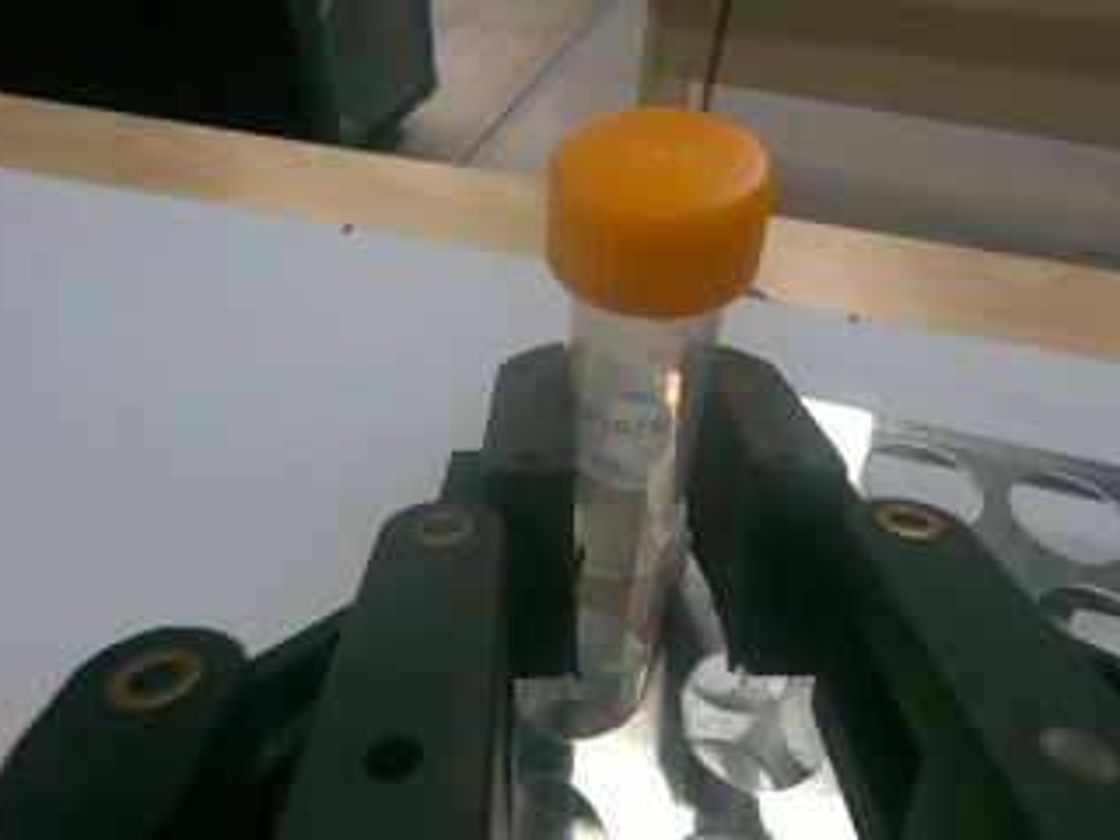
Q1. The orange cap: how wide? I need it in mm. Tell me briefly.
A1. 18 mm, roughly.

